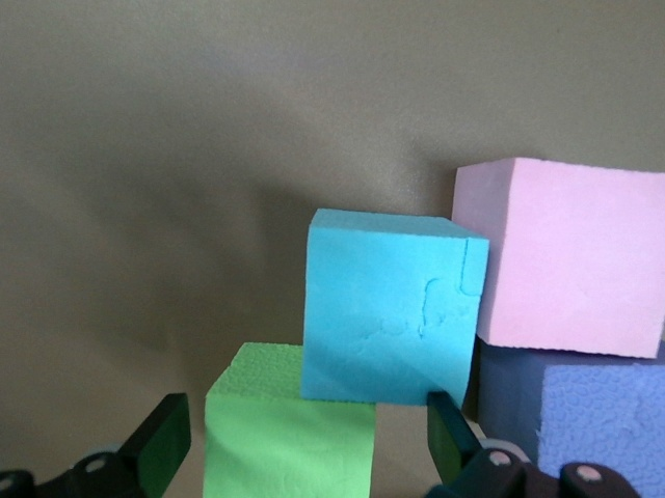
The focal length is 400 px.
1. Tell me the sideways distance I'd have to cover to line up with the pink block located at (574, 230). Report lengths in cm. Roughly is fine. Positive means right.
9
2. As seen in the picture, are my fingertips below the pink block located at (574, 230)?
yes
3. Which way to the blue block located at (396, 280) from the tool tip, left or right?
right
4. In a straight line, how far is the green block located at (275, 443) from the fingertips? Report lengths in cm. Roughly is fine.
3
